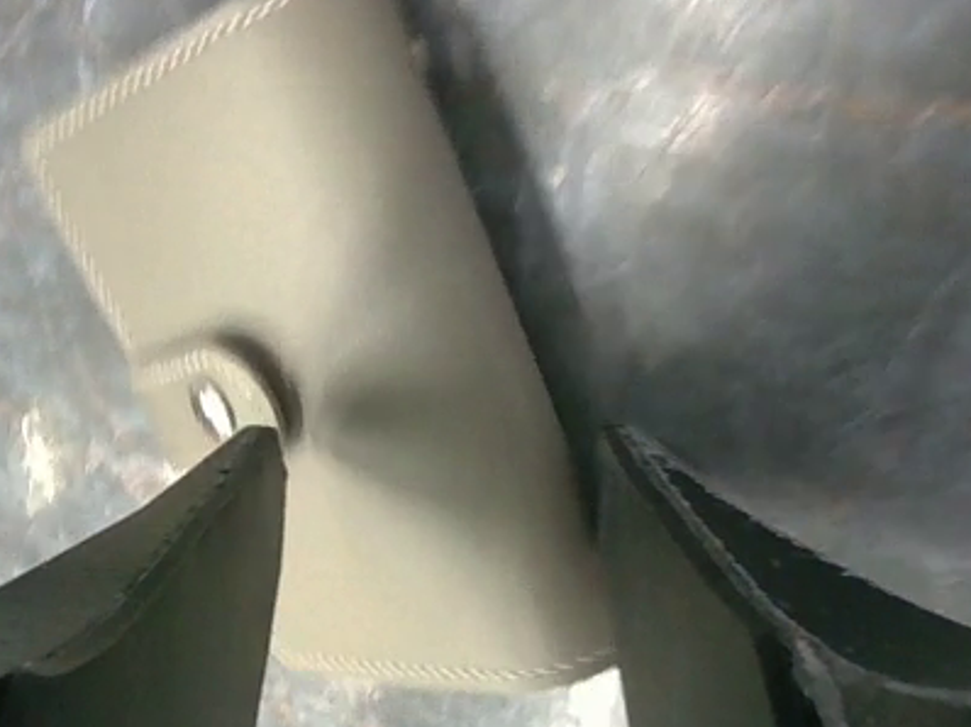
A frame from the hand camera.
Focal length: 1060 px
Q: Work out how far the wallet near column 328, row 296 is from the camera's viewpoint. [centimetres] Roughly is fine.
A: 14 centimetres.
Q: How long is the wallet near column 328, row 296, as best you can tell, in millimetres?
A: 104 millimetres.
